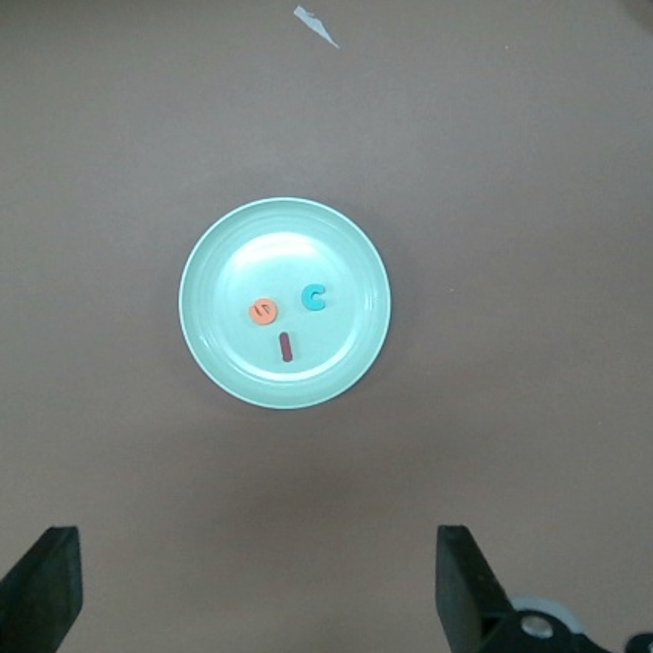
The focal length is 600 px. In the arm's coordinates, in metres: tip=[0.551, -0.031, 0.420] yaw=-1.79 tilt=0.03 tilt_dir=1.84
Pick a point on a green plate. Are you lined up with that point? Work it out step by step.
Green plate: at (224, 375)
Where the gripper would land: (299, 331)
Gap right in the picture: about -0.071 m
Gap up in the picture: about -0.039 m
Picture right, in the arm's axes = (cos(yaw), sin(yaw)) = (cos(-1.79), sin(-1.79)) = (-0.217, -0.976)
Picture up, in the arm's axes = (-sin(yaw), cos(yaw)) = (0.976, -0.217)
Move = gap right * picture right + gap up * picture up = -0.071 * (-0.217, -0.976) + (-0.039) * (0.976, -0.217) = (-0.023, 0.078) m
New position = tip + move = (0.551, -0.031) + (-0.023, 0.078) = (0.528, 0.047) m
Distance to move = sqrt((-0.023)^2 + 0.078^2) = 0.081 m
Lined up (within 0.02 m)? 0.081 >= 0.02, so no
